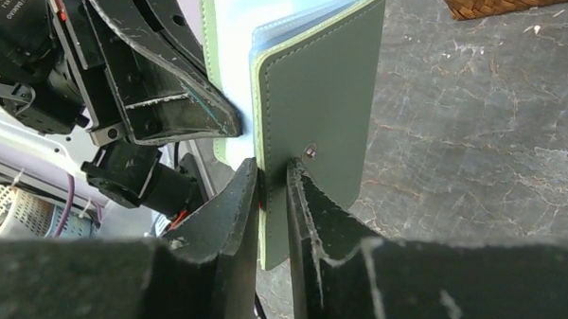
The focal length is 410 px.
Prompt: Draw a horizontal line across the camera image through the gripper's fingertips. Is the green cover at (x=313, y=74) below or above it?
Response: above

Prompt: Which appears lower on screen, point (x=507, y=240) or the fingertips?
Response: point (x=507, y=240)

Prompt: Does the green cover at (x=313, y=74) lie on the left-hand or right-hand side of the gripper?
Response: right

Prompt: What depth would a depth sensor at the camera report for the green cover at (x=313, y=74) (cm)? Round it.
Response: about 13 cm

